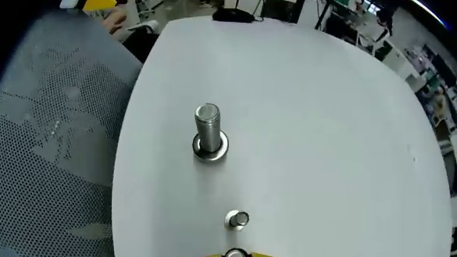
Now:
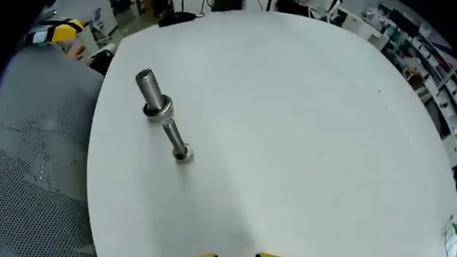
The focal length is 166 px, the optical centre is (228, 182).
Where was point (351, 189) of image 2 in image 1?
out of view
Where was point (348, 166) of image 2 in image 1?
[361, 246]
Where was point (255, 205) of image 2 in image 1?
out of view
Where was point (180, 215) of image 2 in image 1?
out of view
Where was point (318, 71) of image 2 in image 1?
[366, 135]
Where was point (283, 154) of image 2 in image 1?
[317, 233]
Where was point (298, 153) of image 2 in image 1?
[329, 233]
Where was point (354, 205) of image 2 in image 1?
out of view
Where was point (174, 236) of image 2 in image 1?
out of view
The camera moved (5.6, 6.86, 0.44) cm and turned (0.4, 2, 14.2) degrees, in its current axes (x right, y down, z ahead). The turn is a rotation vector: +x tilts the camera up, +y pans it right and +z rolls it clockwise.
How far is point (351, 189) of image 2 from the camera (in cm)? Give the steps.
Match in image 1: out of view, so can't triangulate
Depth ≈ 17.1 cm
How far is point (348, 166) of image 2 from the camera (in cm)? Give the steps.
Match in image 1: (361, 246)
Lens distortion: too large to triangulate
Depth ≈ 18.0 cm
